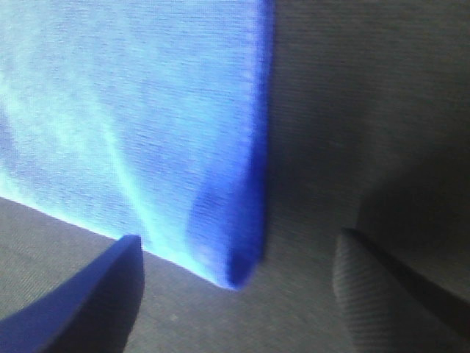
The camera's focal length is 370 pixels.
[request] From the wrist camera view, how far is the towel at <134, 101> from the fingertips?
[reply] 7.7 cm
